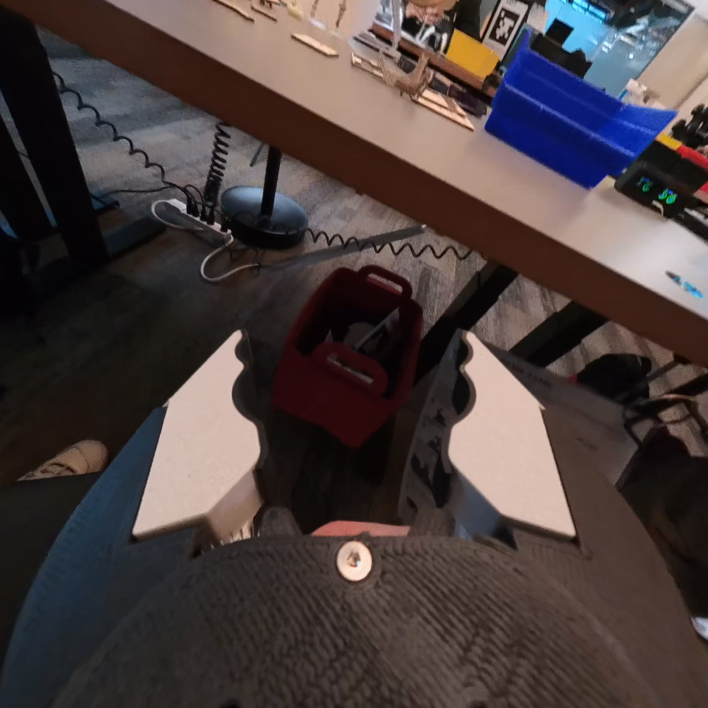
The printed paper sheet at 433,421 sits 53 cm from the camera.
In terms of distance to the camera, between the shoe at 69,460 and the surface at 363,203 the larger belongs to the surface at 363,203.
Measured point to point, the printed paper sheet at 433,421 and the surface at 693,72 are 854 cm apart.
